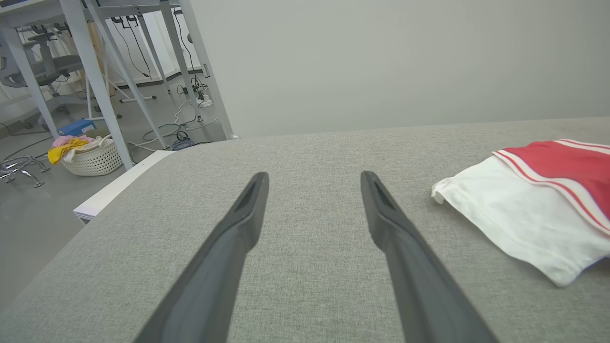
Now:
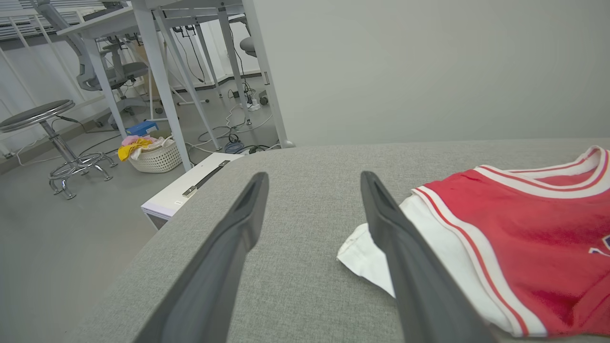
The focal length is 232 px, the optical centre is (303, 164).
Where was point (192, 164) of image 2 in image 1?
[134, 164]
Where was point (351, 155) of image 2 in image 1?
[283, 144]
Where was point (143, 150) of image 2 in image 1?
[77, 151]
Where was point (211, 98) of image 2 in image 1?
[158, 94]
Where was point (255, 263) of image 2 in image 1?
[174, 249]
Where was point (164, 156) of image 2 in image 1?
[103, 157]
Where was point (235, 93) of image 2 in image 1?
[184, 89]
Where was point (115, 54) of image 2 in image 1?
[43, 46]
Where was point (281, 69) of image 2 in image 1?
[220, 62]
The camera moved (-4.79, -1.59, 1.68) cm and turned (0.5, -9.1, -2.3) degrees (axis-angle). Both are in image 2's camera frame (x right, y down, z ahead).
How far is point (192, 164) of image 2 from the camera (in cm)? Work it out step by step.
Same point in image 1: (134, 164)
Lens distortion: small
Corrected for the turn = (134, 164) rotated by (-0.5, 9.1, 2.3) degrees = (185, 160)
Parallax in x = 185 - 192 = -7 px, too small to triangulate
Depth by eye ~ 128.1 cm
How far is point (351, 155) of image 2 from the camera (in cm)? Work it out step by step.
Same point in image 1: (283, 144)
Lens distortion: small
Corrected for the turn = (283, 144) rotated by (-0.5, 9.1, 2.3) degrees = (321, 146)
Parallax in x = 321 - 351 = -30 px
Pixels from centre = 321 - 303 = 18 px
Depth = (focal length * move right - pixels from centre * move ahead) / parallax = (232 * (-4.79) - 18 * 1.68) / (-30) = (-1111.28 - 30.24) / (-30) = -1141.52 / (-30) = 38.1 cm
